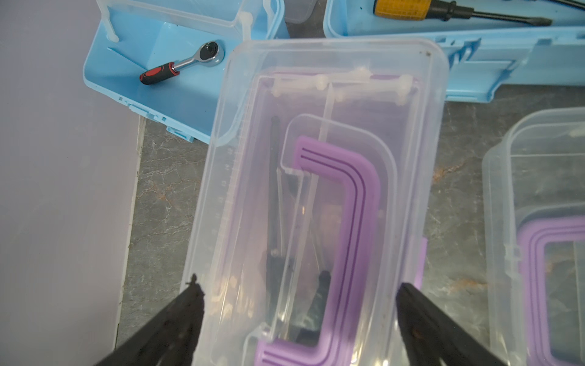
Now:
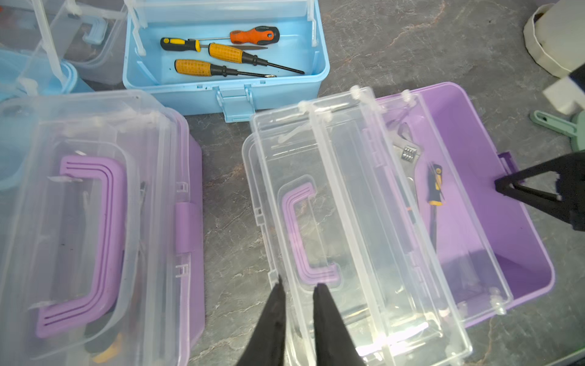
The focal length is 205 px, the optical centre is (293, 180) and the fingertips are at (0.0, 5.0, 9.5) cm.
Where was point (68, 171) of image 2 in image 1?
[303, 162]
